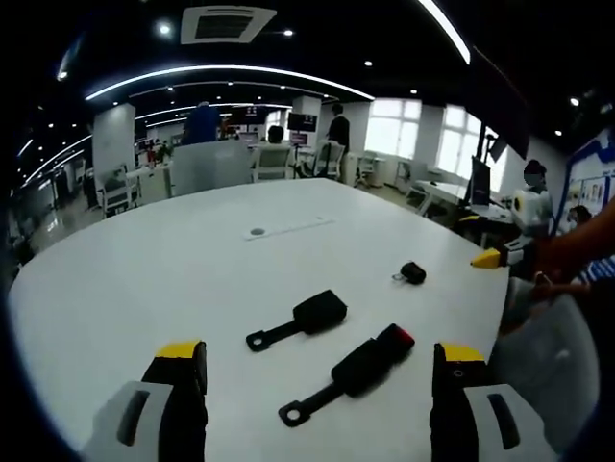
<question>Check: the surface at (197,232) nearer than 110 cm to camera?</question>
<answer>yes</answer>
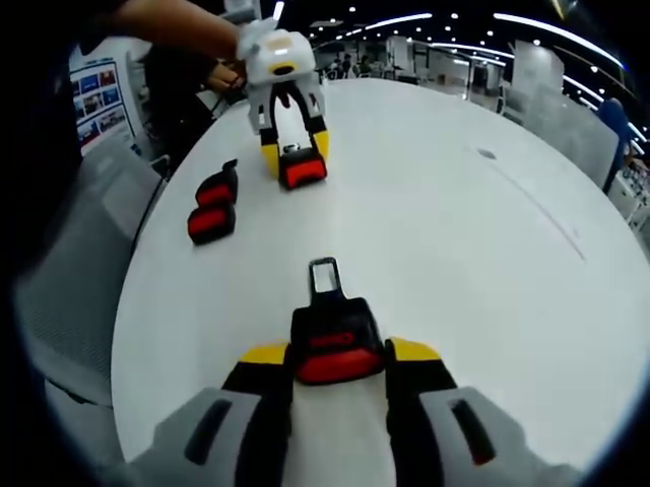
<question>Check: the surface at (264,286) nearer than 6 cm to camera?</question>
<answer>no</answer>
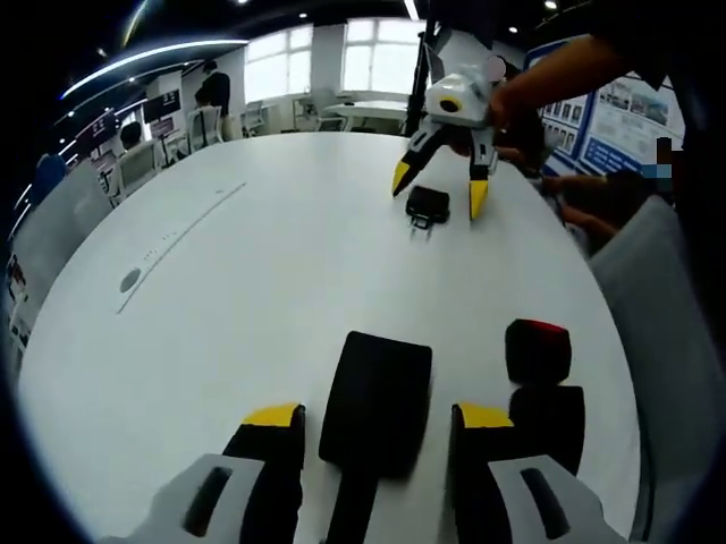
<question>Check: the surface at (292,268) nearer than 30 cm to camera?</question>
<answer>yes</answer>
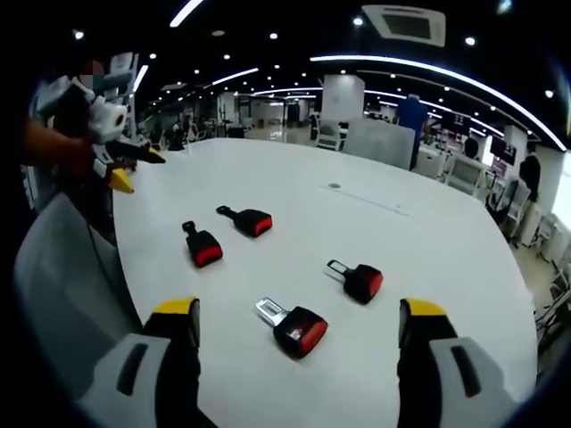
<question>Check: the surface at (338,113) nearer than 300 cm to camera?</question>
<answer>no</answer>
